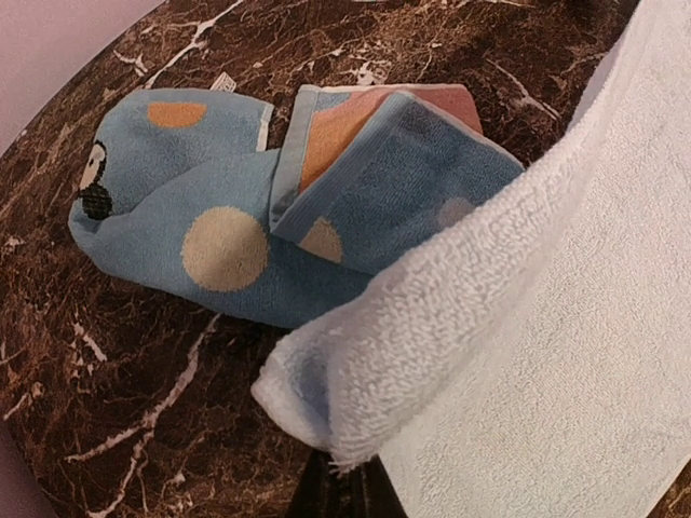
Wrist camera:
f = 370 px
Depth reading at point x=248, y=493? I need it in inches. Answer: Close to 7.1 inches.
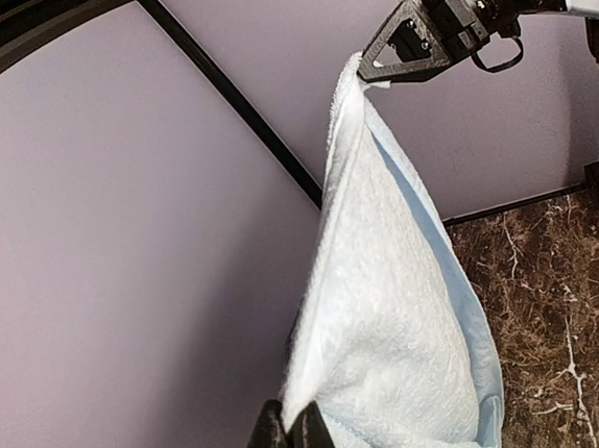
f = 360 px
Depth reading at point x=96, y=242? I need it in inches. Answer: Close to 22.1 inches.
